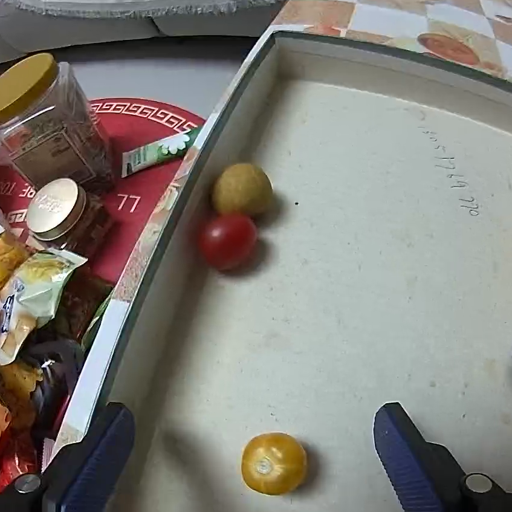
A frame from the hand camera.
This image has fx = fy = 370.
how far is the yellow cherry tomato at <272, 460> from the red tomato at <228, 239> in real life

8.4 cm or so.

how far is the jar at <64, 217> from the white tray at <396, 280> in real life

33.7 cm or so.

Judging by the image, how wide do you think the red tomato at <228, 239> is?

I'd estimate 2.4 cm.

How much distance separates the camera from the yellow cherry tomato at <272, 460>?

The depth is 11.2 cm.

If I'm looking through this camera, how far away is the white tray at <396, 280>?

Depth: 14.9 cm.

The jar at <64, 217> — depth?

About 34.7 cm.

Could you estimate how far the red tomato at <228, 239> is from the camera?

Close to 14.5 cm.

